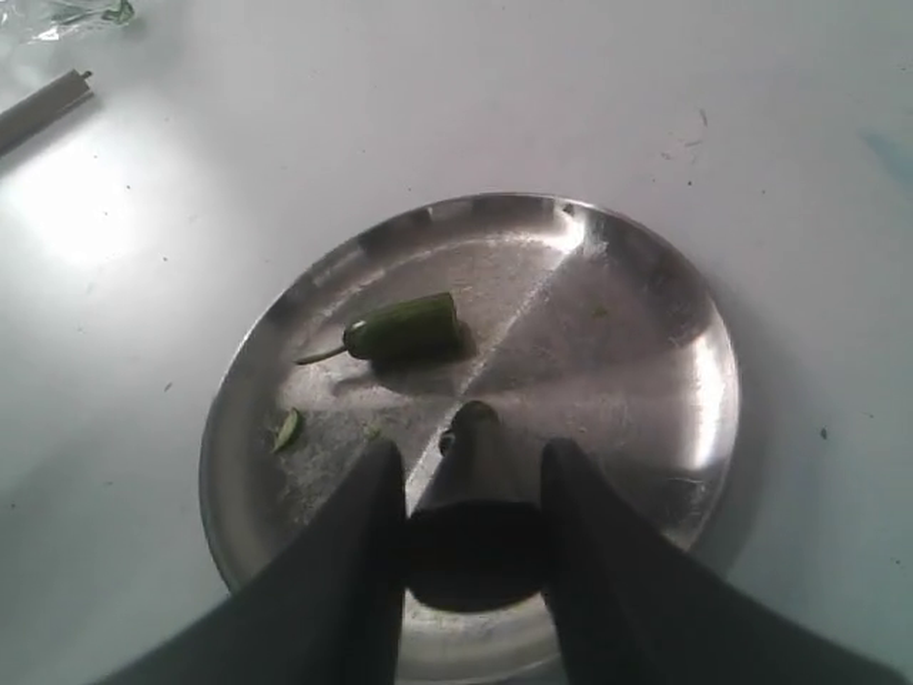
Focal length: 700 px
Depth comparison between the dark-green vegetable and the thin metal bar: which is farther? thin metal bar
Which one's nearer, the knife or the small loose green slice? knife
